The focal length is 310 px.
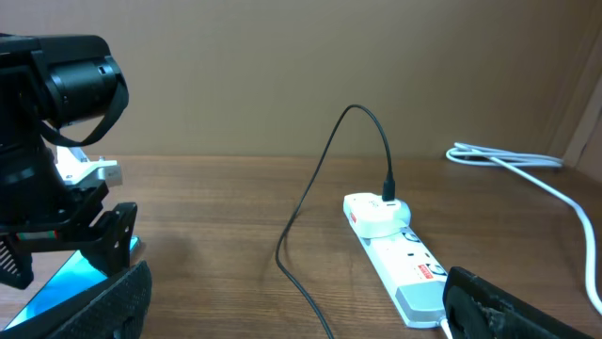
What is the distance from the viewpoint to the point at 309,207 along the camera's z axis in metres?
0.471

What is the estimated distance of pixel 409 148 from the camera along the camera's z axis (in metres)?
0.646

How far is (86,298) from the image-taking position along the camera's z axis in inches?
2.72

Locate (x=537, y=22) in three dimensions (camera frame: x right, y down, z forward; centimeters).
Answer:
(42.8, -26.2, 54.0)

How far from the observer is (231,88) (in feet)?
1.946

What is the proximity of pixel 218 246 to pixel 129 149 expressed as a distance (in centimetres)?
39.4

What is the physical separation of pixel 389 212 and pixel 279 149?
338 mm

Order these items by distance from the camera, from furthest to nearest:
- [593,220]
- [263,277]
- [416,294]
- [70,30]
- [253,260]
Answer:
[70,30] → [593,220] → [253,260] → [263,277] → [416,294]

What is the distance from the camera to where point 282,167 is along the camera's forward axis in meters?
0.601

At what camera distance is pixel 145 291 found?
0.301 feet

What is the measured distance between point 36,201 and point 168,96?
0.406 m

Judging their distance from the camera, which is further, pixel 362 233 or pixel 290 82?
pixel 290 82

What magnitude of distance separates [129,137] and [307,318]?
21.29 inches

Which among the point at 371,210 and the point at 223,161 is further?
the point at 223,161

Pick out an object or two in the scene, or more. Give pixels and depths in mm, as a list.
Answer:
- socket (400, 259): 333 mm

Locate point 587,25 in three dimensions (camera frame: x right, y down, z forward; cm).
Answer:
(51.8, -25.5, 54.3)

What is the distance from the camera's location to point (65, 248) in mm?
240

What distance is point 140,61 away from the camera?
0.571 metres
